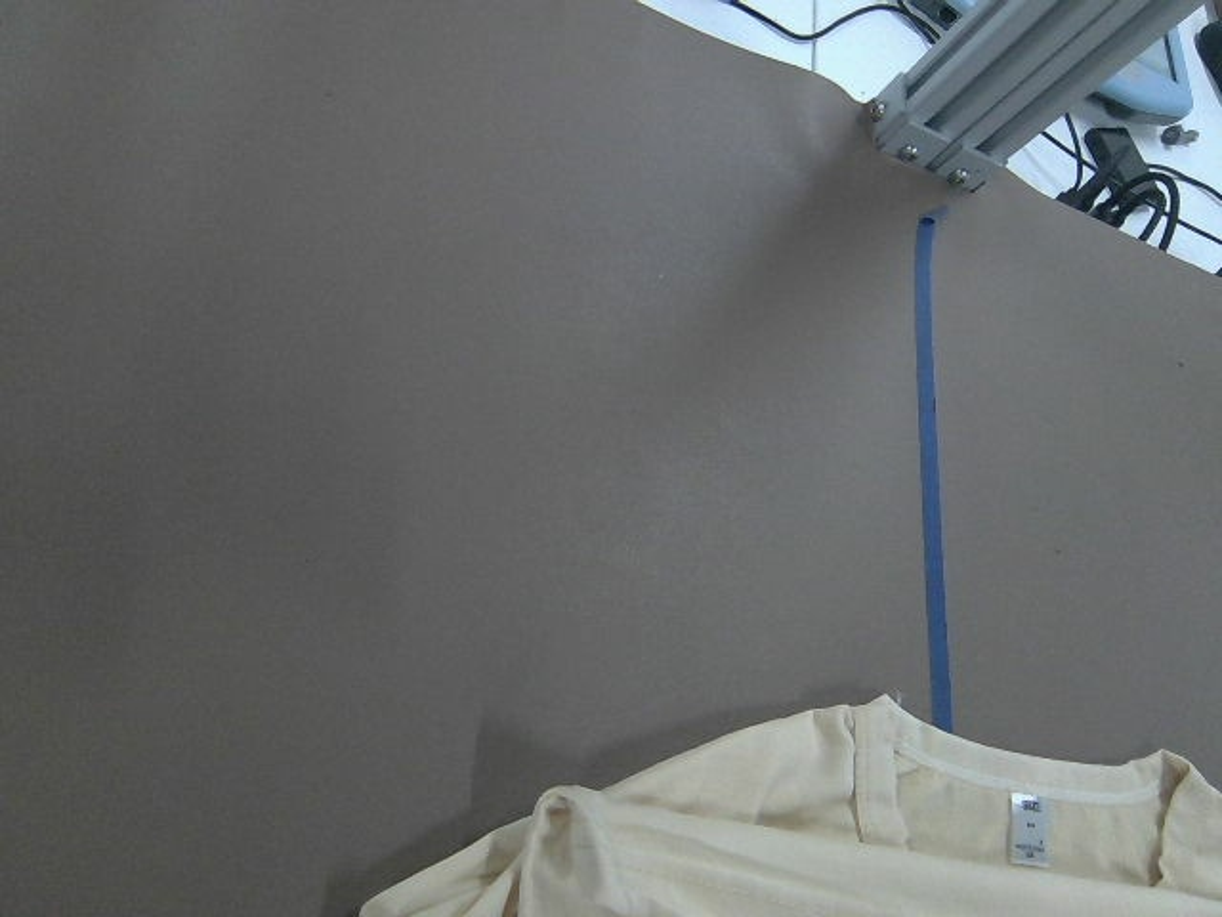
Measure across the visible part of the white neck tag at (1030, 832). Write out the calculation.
True span ≈ 2.5 cm
Edge pixels: (1030, 795), (1030, 864)
Span in the image = 864 - 795 = 69 px
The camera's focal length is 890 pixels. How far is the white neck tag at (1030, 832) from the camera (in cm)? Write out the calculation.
Depth = focal length * true span / span in the image = 890 * 2.5 / 69 = 32.2 cm
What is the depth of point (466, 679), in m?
0.278
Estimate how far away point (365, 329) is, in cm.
30.3
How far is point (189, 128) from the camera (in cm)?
30.1
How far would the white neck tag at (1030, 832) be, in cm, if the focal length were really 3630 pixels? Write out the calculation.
Depth = focal length * true span / span in the image = 3630 * 2.5 / 69 = 131.5 cm
